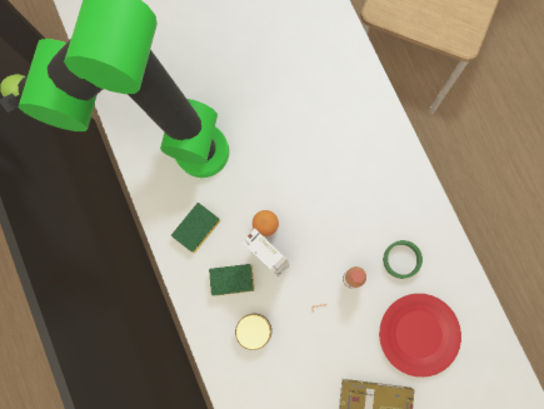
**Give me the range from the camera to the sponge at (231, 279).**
1033 mm

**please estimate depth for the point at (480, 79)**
1978 mm

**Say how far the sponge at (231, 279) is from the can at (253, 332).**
134 mm

